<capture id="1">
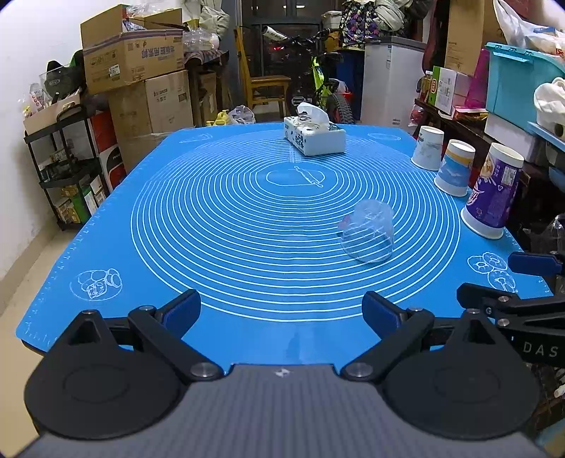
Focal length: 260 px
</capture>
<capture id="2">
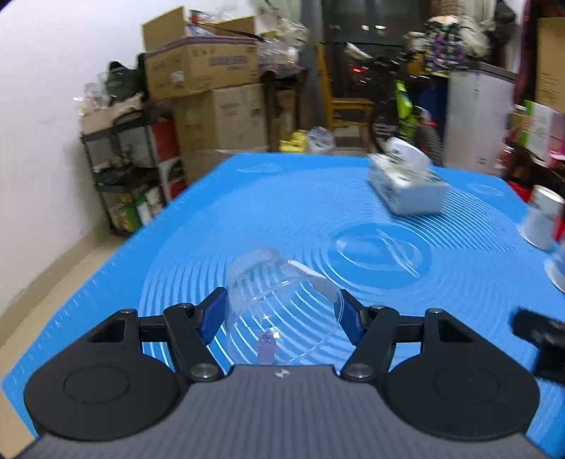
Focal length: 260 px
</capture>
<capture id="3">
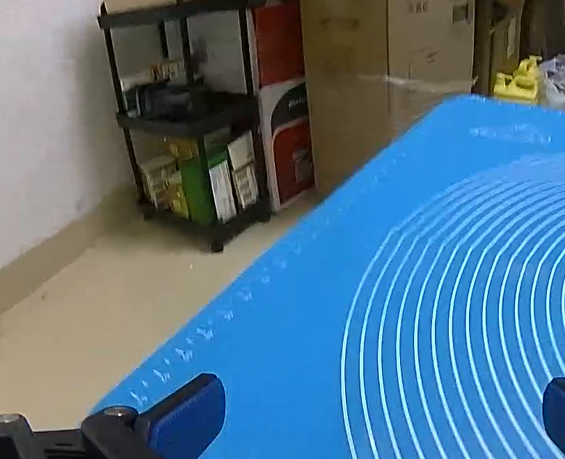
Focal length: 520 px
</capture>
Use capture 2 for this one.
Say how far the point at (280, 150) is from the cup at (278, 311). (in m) about 1.42m
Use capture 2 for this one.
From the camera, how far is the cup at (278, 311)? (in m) about 0.24m
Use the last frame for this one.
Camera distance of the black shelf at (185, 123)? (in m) about 1.09m
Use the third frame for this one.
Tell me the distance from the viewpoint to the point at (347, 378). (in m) about 0.26m
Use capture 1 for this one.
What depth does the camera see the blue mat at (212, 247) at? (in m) about 0.30m
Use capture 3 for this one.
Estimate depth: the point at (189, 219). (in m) about 1.26m
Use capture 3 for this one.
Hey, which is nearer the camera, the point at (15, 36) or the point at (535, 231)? the point at (535, 231)
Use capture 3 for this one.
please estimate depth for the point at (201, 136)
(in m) about 1.10m
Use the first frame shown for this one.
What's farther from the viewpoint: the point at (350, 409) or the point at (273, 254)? the point at (273, 254)
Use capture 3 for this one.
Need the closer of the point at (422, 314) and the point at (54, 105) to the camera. the point at (422, 314)
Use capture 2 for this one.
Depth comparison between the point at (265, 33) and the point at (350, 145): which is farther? the point at (350, 145)
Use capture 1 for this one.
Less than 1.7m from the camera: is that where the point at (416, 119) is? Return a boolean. true
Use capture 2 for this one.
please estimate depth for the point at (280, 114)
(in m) about 1.51m
